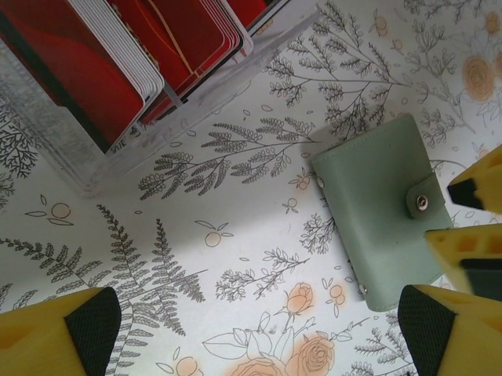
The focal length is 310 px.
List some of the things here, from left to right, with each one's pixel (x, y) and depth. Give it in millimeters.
- red playing card: [57, 35]; 101 mm
- clear plastic box: [60, 138]; 140 mm
- green leather wallet: [383, 193]; 186 mm

